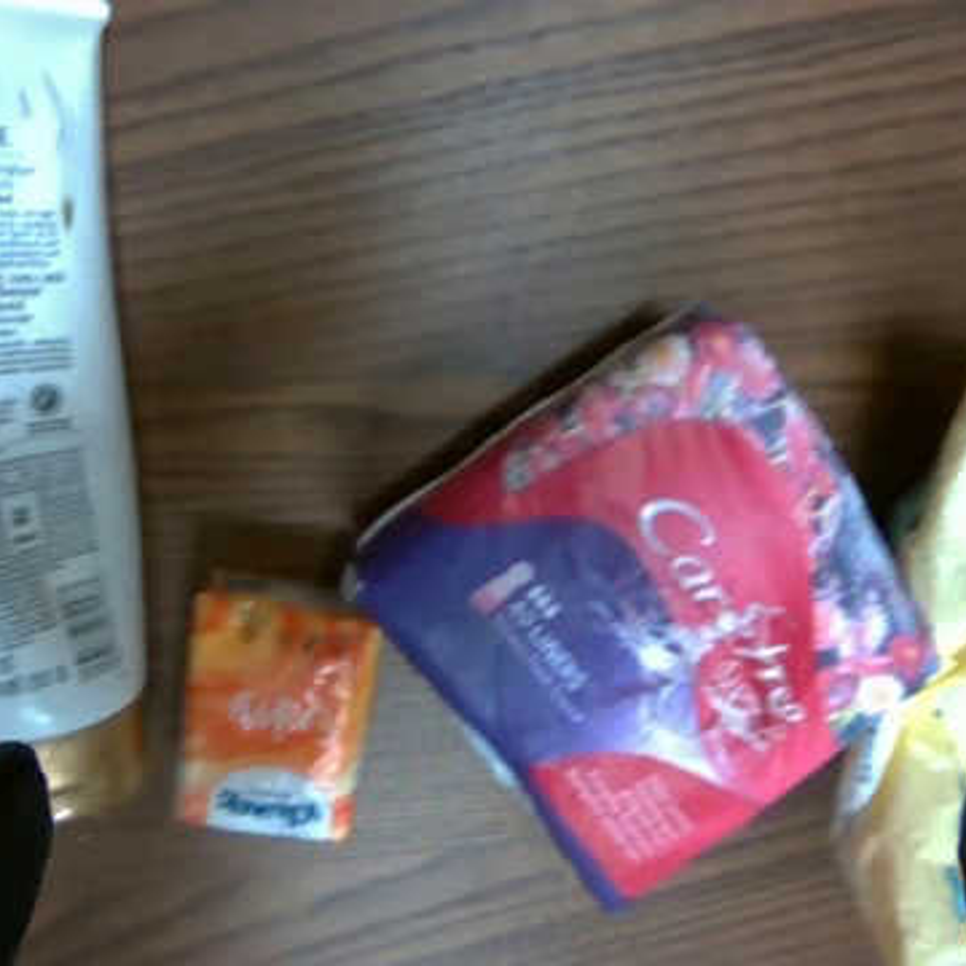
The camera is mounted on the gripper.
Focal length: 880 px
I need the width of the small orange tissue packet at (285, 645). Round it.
5 centimeters

